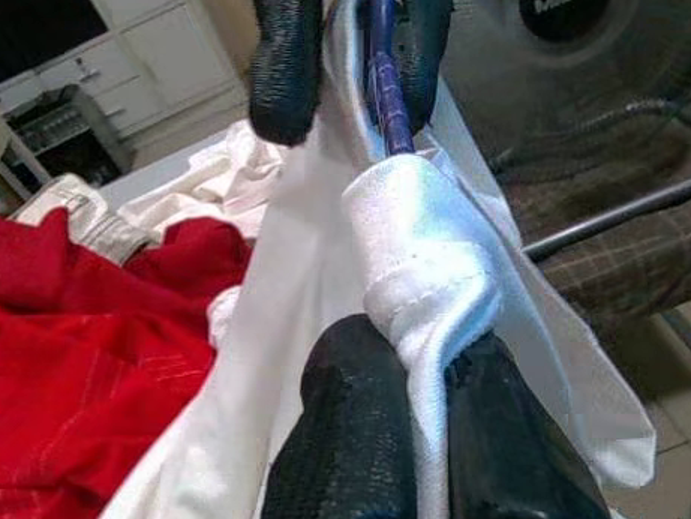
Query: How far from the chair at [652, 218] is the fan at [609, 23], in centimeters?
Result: About 26.3 centimeters, straight-line.
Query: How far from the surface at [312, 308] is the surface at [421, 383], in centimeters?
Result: About 9.7 centimeters, straight-line.
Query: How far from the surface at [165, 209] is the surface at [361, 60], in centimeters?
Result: About 49.9 centimeters, straight-line.
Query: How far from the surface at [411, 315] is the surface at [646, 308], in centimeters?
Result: About 83.0 centimeters, straight-line.
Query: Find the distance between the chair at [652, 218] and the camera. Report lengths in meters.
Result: Estimated at 0.773 meters.
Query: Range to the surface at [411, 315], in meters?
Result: Roughly 0.074 meters.
